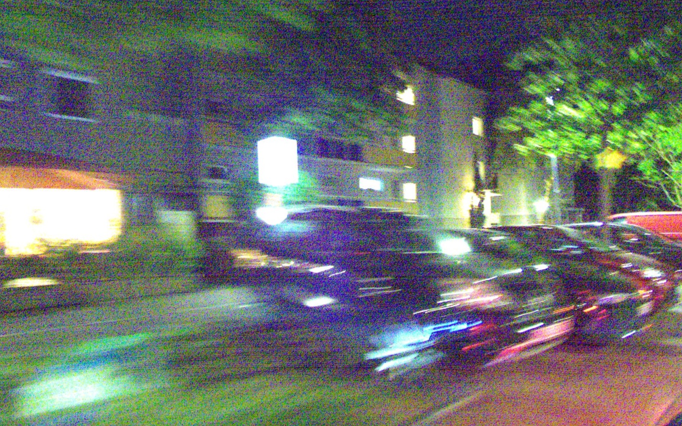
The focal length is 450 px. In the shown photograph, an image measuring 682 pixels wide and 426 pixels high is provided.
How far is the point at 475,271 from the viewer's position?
161 inches

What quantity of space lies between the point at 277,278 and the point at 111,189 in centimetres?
1004

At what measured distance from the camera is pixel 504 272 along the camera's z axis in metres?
4.15

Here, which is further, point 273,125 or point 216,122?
point 216,122

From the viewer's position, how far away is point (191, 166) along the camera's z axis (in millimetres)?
15292

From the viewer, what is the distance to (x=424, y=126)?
26844 millimetres

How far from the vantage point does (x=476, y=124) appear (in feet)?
96.9

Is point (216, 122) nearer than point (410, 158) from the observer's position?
Yes

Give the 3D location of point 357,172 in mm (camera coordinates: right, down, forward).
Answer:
(903, -2118, 24807)

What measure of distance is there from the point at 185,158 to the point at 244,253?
32.0ft

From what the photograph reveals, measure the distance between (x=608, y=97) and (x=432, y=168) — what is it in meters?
16.5

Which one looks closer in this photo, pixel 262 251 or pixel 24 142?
pixel 262 251

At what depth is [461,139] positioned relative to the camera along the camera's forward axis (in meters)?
27.9

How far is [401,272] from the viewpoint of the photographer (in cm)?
439

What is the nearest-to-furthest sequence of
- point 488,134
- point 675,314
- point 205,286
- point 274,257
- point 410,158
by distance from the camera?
point 274,257 → point 675,314 → point 205,286 → point 410,158 → point 488,134

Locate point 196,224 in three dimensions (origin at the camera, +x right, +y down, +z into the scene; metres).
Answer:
(-5.05, 0.37, 15.27)

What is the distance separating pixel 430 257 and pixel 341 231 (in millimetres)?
1638

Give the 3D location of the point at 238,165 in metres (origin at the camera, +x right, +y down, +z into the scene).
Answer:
(-4.44, -2.00, 19.18)

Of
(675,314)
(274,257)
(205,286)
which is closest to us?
(274,257)

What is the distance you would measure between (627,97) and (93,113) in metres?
14.0

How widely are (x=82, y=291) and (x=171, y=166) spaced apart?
7.25m

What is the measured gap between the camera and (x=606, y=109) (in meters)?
11.0

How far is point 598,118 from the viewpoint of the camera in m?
11.2
